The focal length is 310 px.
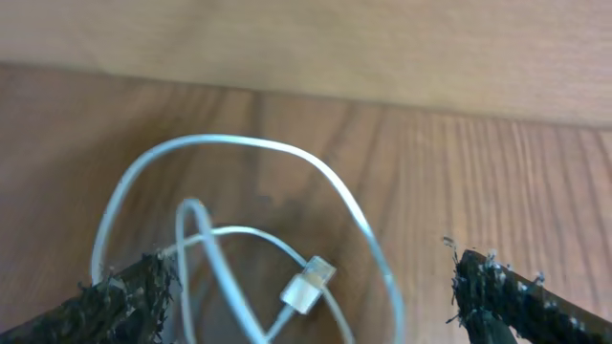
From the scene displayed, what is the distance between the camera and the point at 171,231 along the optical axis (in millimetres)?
172

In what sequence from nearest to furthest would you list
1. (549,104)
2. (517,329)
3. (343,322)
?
(517,329) → (343,322) → (549,104)

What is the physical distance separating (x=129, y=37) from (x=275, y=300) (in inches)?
7.01

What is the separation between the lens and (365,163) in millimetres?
182

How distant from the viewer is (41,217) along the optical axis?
0.181 meters

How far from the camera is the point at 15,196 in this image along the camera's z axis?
188 mm

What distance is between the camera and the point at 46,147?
0.662 feet

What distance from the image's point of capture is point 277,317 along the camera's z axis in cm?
15.0

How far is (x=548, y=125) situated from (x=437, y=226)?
0.097 metres

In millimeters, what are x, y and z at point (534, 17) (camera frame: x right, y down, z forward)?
(99, -66, 132)

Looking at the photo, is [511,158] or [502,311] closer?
[502,311]

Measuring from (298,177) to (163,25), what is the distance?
4.58 inches

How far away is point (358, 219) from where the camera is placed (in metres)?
0.168

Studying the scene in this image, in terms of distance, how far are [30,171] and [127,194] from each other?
0.233ft

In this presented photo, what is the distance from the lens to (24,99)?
0.724ft

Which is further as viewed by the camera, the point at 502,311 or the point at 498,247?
the point at 498,247

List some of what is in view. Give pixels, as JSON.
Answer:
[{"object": "looped white cable", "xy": [239, 140]}]

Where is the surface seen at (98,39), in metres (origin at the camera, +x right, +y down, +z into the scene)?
(-0.132, -0.084, 0.197)
